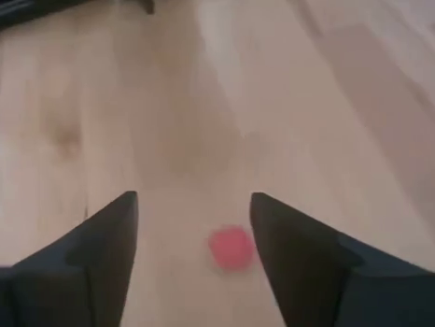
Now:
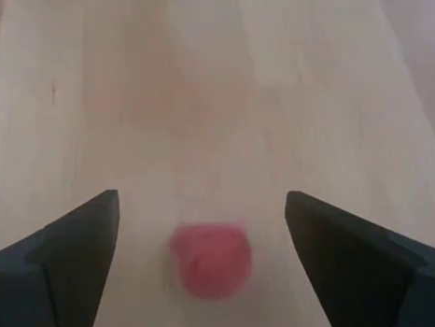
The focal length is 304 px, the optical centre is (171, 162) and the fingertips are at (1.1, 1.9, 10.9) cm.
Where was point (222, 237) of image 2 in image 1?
[232, 234]
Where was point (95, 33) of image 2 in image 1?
[137, 126]
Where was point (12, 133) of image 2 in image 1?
[106, 196]
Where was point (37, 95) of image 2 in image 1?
[114, 173]
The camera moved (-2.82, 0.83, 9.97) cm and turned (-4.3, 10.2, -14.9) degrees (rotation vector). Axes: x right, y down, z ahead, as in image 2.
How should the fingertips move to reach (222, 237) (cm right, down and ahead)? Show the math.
In image 1: (232, 234)
Lens distortion: small
Without the rotation = (232, 234) rotated by (4.3, -10.2, 14.9) degrees = (160, 216)
Disparity in x = 160 - 222 = -62 px
Pixels from centre = 160 - 171 = -11 px
Depth = (focal length · move right - pixels from centre · move ahead) / disparity = (304 · (-2.82) - (-11) · 9.97) / (-62) = (-857.28 - (-109.67)) / (-62) = -747.61 / (-62) = 12.1 cm
Right of the camera = (x - centre x) · depth / focal length = (222 - 171) · 12.1 / 304 = 2.0 cm
Down from the camera = (y - centre y) · depth / focal length = (237 - 162) · 12.1 / 304 = 3.0 cm
Offset = (right, down, depth) - fingertips = (2.0, 3.0, 12.1) - (1.1, 1.9, 10.9) = (0.9, 1.1, 1.2) cm
Would closing now pinch that exact spot? maybe
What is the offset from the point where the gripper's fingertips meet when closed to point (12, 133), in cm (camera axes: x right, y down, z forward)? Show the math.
In image 1: (106, 196)
Lens distortion: small
Without the rotation = (106, 196) rotated by (4.3, -10.2, 14.9) degrees = (43, 148)
Disparity in x = 43 - 12 = 31 px
Pixels from centre = 43 - 171 = -128 px
Depth = (focal length · move right - pixels from centre · move ahead) / disparity = (304 · (-2.82) - (-128) · 9.97) / 31 = (-857.28 - (-1276.16)) / 31 = 418.88 / 31 = 13.5 cm
Right of the camera = (x - centre x) · depth / focal length = (12 - 171) · 13.5 / 304 = -7.1 cm
Down from the camera = (y - centre y) · depth / focal length = (133 - 162) · 13.5 / 304 = -1.3 cm
Offset = (right, down, depth) - fingertips = (-7.1, -1.3, 13.5) - (1.1, 1.9, 10.9) = (-8.2, -3.2, 2.6) cm
Would closing now pinch that exact spot? no
